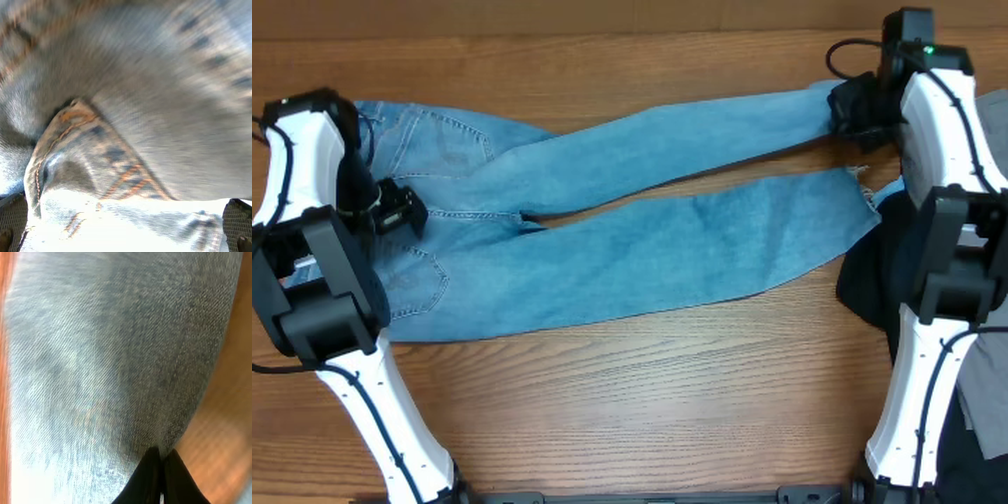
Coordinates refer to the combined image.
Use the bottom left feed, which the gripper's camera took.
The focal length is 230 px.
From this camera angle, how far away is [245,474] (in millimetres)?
123

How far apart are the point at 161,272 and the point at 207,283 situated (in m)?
0.02

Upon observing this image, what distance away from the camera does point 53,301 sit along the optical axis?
13.6 centimetres

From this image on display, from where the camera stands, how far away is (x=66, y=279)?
12.5 centimetres

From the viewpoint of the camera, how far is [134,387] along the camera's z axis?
132 mm

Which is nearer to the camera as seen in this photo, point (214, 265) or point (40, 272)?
point (214, 265)

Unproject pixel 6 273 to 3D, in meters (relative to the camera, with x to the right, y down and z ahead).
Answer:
(-0.070, -0.062, 0.145)

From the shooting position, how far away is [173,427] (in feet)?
0.43

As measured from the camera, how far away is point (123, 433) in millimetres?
147

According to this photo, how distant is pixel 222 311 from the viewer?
0.314ft

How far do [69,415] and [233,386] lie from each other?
109 mm

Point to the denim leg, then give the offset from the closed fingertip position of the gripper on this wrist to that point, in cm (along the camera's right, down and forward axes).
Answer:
[114,357], offset (-2.0, -4.6, 3.6)

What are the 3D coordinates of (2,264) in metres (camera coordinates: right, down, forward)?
(-0.071, -0.066, 0.144)

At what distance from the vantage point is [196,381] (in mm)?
115

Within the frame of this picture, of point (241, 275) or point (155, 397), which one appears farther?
point (155, 397)

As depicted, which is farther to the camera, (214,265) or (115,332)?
(115,332)

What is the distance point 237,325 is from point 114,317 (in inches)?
2.43
